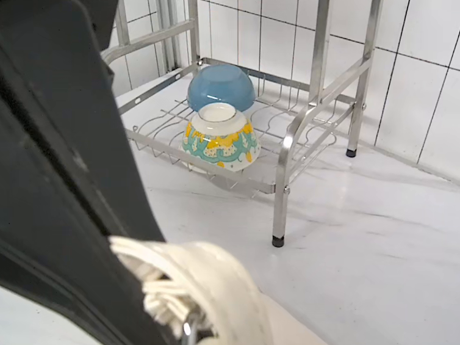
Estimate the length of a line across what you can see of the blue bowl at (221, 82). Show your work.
Physical size ~ 10.4 cm
Edges: (188, 87), (254, 88)
Apparent size = sqrt((254 - 188)**2 + (88 - 87)**2) = 66 px
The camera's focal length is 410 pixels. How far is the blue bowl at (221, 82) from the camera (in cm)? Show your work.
Depth = focal length * physical size / apparent size = 410 * 10.4 / 66 = 64.6 cm
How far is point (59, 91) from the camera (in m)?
0.076
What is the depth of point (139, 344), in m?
0.087
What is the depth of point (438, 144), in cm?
62.8
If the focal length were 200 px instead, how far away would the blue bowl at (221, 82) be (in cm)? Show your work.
Depth = focal length * physical size / apparent size = 200 * 10.4 / 66 = 31.5 cm
